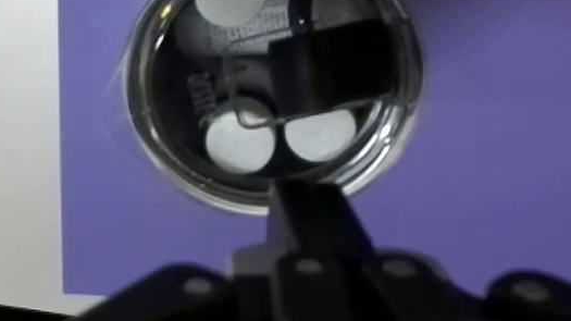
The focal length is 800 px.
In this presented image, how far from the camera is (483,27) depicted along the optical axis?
33.0 cm

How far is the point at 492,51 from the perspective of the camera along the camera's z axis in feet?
1.096

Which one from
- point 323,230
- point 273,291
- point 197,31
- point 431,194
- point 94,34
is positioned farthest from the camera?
point 431,194

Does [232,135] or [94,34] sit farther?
[94,34]

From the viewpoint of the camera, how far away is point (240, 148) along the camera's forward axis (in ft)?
0.801

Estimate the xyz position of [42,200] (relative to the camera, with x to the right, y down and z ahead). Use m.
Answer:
(-0.112, 0.019, 0.357)

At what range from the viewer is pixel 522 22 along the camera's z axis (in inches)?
12.97

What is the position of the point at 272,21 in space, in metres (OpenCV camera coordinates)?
(-0.004, -0.040, 0.227)

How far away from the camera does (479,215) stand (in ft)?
1.217

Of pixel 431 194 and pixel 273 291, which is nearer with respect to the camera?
pixel 273 291

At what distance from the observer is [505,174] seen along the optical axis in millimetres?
362

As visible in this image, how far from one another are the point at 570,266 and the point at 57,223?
235mm

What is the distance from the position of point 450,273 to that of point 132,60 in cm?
21.7

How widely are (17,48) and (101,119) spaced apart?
4.6 cm

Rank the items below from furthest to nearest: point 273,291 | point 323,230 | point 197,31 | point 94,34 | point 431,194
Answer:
point 431,194 > point 94,34 > point 197,31 > point 323,230 > point 273,291

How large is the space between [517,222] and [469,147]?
0.148ft

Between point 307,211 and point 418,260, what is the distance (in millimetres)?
25

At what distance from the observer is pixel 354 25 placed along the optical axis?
0.228 meters

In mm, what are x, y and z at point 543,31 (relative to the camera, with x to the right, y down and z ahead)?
(100, -51, 331)

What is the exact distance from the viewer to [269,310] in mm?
125

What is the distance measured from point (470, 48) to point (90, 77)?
15.5cm

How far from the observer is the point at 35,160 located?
34.7cm

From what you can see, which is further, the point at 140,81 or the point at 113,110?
the point at 113,110
